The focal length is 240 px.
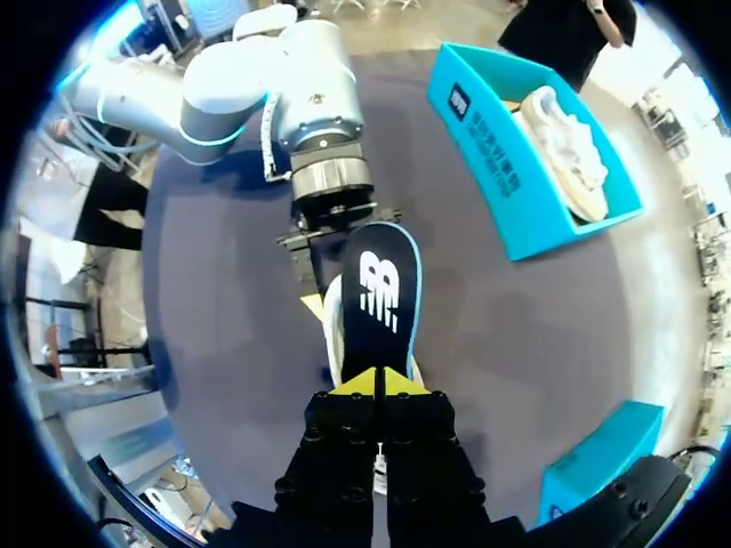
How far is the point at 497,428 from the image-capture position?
283mm

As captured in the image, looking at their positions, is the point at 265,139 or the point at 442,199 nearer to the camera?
the point at 265,139

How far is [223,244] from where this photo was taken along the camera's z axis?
31.0 centimetres

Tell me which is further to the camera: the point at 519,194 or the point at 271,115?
the point at 519,194

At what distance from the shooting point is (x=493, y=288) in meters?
0.318

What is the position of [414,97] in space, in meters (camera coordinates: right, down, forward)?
(0.065, -0.365, 0.374)

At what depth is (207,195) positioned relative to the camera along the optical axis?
1.056 feet

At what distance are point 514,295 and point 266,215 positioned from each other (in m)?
0.387

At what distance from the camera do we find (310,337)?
0.296 m

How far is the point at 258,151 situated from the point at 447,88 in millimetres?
344

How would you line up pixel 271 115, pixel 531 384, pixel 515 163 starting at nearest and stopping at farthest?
pixel 271 115
pixel 515 163
pixel 531 384

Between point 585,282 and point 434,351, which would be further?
point 585,282

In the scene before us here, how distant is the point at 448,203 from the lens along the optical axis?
1.102ft

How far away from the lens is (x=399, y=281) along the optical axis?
6.42 inches

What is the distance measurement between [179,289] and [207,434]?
0.816 feet

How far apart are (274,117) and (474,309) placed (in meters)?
0.345

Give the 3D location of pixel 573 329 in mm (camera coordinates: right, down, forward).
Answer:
(335, 84, 314)

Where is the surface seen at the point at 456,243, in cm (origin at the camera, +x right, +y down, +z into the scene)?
(10.6, -5.3, 32.6)

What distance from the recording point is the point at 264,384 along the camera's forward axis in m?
0.282

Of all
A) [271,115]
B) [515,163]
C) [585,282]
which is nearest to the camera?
[271,115]

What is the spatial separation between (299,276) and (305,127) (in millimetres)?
152

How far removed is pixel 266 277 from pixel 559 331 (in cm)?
46.0

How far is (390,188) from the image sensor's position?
1.099 feet
